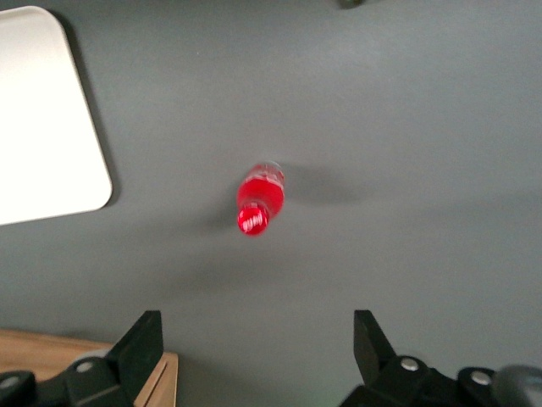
1. please estimate depth for the bottle at pixel 258,199
(Unit: cm)
The camera depth at the bottle at pixel 258,199 is 29.4 centimetres.
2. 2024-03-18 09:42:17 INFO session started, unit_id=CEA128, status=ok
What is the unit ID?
CEA128
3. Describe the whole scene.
A small red bottle with a red cap sits on a plain grey surface. A white, round-cornered flat object is at the upper left, and part of a wooden item shows at the lower left. Black gripper parts reach in from the bottom edge.
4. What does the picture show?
A gripper's view of a grey surface with a small red bottle, a white round-cornered object and part of a wooden item.
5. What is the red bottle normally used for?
Holding a drink
6. Need to know how much deeper the spot at 353,366 is than the spot at 398,186. (Unit: cm)
The front-to-back separation from the spot at 398,186 back to the spot at 353,366 is 8.0 centimetres.
7. Guess how far the point at pixel 47,118 is from the lens. (Unit: cm)
Along the camera's viewing axis, the point at pixel 47,118 is 43.5 centimetres out.
